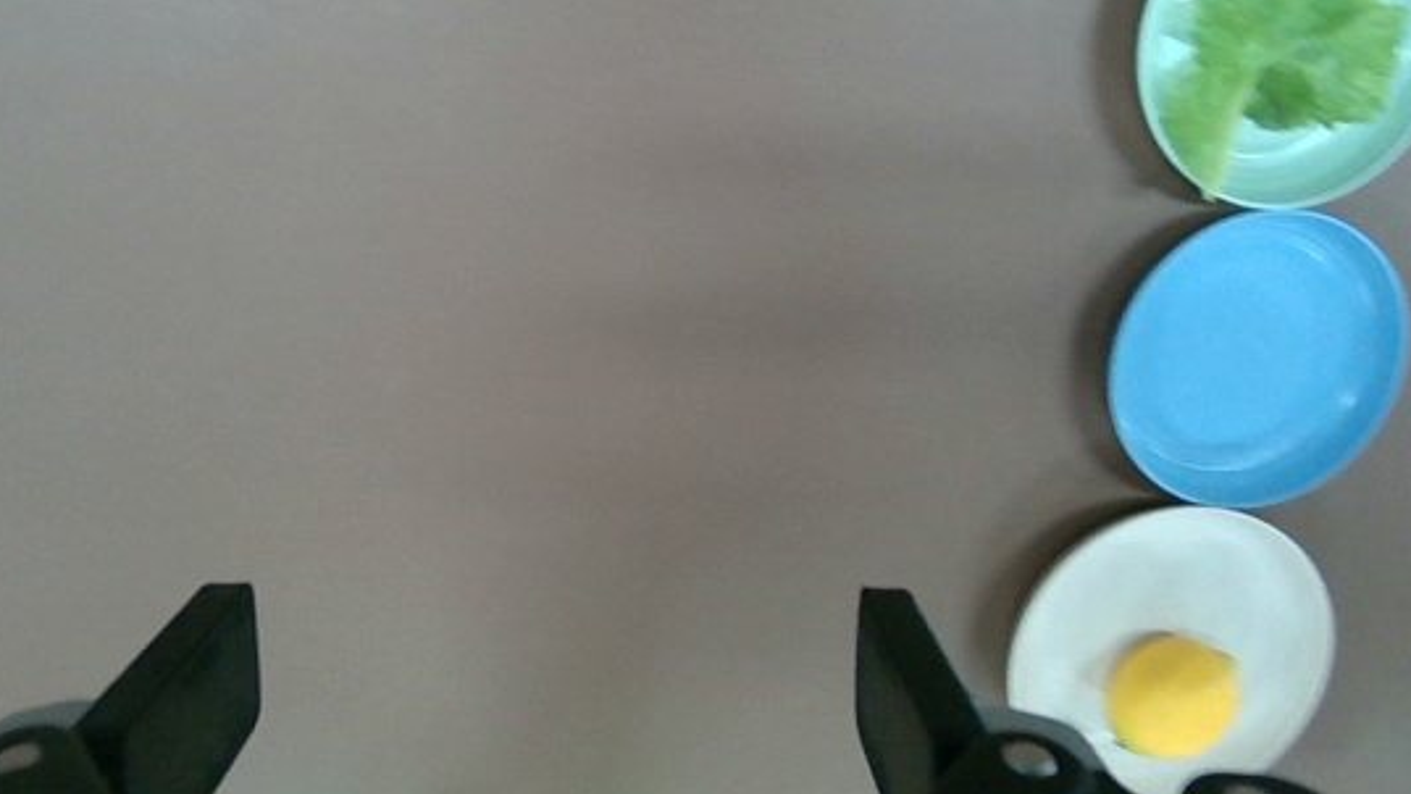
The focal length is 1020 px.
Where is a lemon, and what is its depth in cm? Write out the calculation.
Pixel: (1173, 698)
Edges: (1107, 696), (1241, 696)
Apparent size = 1241 − 1107 = 134 px
True size ≈ 8.5 cm
Depth = focal length × true size / apparent size = 1020 × 8.5 / 134 = 64.7 cm
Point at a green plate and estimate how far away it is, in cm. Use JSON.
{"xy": [1349, 164], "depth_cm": 62.1}
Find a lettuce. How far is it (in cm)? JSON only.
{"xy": [1288, 51], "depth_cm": 59.9}
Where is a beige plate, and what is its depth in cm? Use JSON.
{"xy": [1167, 569], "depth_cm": 68.5}
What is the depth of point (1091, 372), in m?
0.66
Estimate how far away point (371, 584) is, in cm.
64.3
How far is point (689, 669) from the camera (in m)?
0.68
